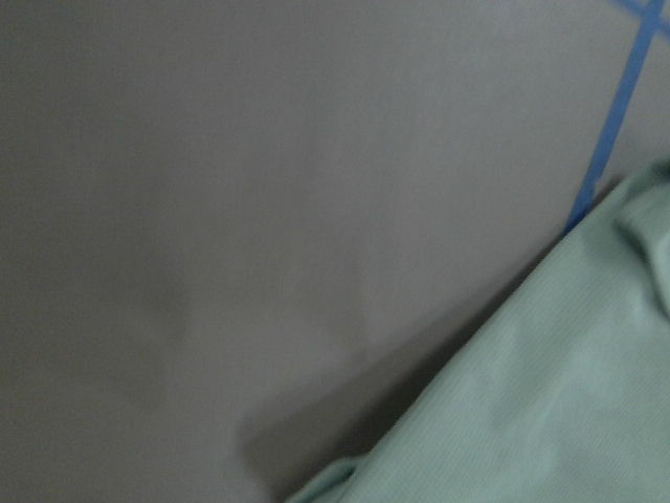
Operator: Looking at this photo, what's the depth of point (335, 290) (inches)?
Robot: It's roughly 8.0 inches from the lens.
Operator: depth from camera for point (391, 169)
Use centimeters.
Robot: 20.9 centimeters or so.
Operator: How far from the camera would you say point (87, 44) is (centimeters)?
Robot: I'd say 17.7 centimeters.
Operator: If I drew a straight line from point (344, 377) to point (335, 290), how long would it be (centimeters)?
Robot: Roughly 3.7 centimeters in a straight line.
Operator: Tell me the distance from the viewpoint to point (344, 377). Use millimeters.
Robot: It's roughly 206 millimeters from the lens.
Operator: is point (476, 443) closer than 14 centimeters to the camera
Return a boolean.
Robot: False
